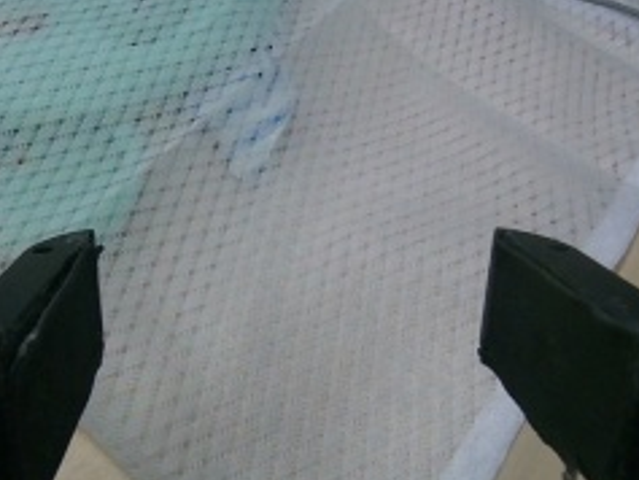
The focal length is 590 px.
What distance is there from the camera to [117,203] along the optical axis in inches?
7.68

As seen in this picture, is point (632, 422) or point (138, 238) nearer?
point (632, 422)

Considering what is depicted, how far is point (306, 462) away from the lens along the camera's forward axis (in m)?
0.168

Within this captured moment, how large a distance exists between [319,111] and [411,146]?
39 mm

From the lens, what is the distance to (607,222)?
0.232 meters

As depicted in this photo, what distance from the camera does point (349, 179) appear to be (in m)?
0.222

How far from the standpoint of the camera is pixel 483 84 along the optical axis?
0.264 meters

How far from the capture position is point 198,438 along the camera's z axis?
0.542 ft

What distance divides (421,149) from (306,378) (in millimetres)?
105

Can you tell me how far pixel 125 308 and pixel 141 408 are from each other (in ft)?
0.107

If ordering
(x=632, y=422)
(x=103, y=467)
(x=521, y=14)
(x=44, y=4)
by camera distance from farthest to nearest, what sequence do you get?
(x=521, y=14)
(x=44, y=4)
(x=103, y=467)
(x=632, y=422)

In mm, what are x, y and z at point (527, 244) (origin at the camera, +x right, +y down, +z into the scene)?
(31, 1, 94)

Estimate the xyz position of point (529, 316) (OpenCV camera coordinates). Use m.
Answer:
(0.030, 0.011, 0.089)

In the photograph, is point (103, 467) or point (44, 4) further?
point (44, 4)

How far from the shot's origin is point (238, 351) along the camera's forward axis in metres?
0.180

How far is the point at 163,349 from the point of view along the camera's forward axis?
0.579ft

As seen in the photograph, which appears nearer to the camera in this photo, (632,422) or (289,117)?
(632,422)

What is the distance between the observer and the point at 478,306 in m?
0.203

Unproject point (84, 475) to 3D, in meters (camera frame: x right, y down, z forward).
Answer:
(-0.064, 0.065, 0.155)

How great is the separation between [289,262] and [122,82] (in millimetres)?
93

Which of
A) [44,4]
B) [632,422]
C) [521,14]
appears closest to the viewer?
[632,422]

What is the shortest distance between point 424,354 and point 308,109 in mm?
106

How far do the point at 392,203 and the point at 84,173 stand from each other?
111mm
